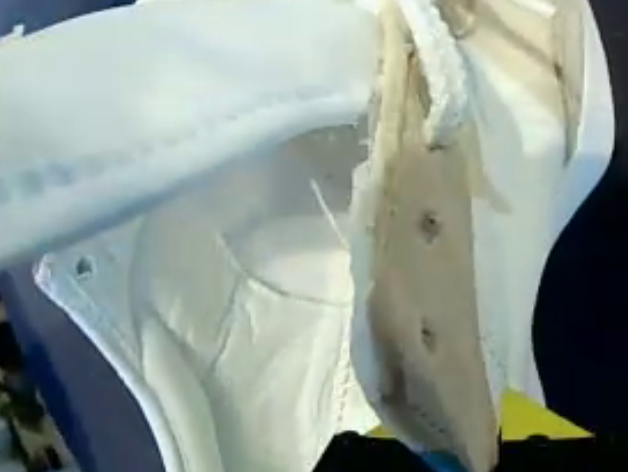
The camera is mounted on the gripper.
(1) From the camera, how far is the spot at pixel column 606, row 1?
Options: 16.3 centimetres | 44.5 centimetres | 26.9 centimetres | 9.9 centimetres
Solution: 16.3 centimetres
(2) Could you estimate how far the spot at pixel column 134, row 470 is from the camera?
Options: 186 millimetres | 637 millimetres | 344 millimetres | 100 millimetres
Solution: 344 millimetres
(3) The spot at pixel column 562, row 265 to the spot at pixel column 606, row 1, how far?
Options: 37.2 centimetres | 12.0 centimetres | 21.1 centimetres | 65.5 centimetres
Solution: 12.0 centimetres
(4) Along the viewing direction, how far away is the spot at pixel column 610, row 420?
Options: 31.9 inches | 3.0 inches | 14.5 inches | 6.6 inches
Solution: 6.6 inches
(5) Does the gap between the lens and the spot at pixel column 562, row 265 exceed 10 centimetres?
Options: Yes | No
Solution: Yes
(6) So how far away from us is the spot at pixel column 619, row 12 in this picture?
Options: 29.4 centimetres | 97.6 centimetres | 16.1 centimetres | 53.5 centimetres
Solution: 16.1 centimetres
